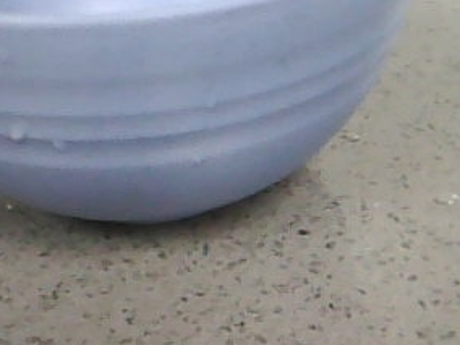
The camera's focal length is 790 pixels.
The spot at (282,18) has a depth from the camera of fifteen centimetres.
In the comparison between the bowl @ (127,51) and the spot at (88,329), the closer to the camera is the bowl @ (127,51).
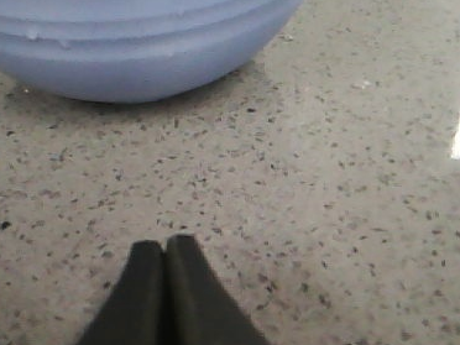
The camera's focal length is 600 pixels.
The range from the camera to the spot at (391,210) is eighteen centimetres.
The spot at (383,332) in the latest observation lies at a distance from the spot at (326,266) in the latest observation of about two centimetres.
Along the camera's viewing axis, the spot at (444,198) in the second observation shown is eighteen centimetres out.
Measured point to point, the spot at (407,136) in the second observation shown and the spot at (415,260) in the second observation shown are five centimetres apart.
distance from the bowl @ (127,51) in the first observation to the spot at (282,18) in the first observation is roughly three centimetres
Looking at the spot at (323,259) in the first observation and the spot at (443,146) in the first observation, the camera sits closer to the spot at (323,259) in the first observation.
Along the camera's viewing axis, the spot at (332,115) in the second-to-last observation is nineteen centimetres out.
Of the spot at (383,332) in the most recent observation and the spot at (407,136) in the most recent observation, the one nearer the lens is the spot at (383,332) in the most recent observation.
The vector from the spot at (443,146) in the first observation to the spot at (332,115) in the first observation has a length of seven centimetres.
